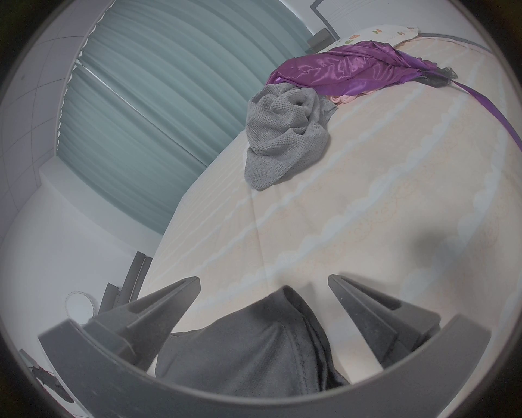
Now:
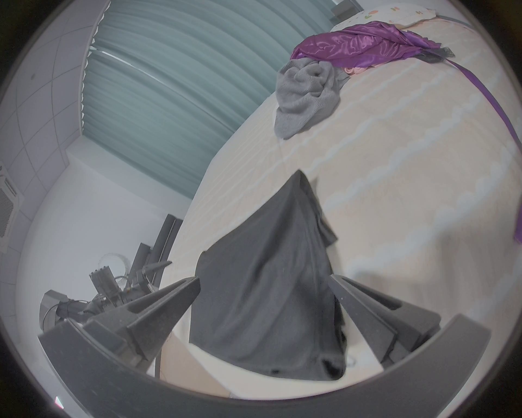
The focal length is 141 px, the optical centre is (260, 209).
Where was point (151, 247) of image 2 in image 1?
[120, 288]
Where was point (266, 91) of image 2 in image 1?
[240, 125]
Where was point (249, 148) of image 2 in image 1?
[217, 193]
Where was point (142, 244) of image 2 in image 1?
[109, 284]
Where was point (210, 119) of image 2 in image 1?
[183, 152]
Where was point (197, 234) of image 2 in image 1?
hidden
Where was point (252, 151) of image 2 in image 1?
[220, 198]
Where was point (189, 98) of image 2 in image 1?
[161, 129]
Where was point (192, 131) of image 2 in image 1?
[163, 164]
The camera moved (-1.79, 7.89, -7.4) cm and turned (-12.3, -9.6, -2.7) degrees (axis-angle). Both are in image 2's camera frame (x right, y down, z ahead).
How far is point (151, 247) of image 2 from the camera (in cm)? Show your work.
Match in image 1: (120, 288)
Lens distortion: too large to triangulate
Estimated depth ≈ 185.0 cm
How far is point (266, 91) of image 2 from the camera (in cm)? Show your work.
Match in image 1: (240, 125)
Lens distortion: too large to triangulate
Estimated depth ≈ 112.1 cm
